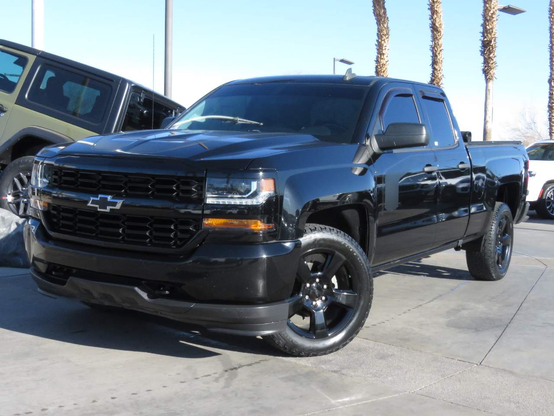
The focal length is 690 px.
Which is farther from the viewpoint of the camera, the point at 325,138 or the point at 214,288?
the point at 325,138

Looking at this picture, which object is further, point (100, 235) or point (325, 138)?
point (325, 138)

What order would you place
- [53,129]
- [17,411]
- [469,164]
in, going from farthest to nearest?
[53,129]
[469,164]
[17,411]

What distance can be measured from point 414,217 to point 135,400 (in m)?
2.69

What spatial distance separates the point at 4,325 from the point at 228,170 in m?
2.21

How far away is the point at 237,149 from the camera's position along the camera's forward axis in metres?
4.07

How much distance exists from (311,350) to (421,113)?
8.24 feet

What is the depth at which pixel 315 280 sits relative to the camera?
4.29 metres

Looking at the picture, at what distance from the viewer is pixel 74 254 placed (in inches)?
160

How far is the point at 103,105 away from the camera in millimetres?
8156

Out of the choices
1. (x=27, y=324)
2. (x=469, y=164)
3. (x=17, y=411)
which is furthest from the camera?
(x=469, y=164)

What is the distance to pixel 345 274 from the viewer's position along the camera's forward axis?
14.7 ft

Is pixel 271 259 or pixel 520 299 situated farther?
pixel 520 299

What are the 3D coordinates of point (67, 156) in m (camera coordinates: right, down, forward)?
(-1.29, -0.32, 4.25)

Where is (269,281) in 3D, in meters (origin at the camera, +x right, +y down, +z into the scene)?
(-0.04, 0.41, 3.80)

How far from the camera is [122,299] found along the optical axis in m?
3.89

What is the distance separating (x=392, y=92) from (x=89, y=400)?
3276mm

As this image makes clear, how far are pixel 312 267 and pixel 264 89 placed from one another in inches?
72.5

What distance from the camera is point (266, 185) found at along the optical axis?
383 cm

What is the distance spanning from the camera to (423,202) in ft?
17.8

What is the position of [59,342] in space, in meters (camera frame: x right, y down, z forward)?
(-1.41, 0.88, 4.50)

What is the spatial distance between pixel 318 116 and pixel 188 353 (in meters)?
1.96

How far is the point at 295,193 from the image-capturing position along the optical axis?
3982 millimetres
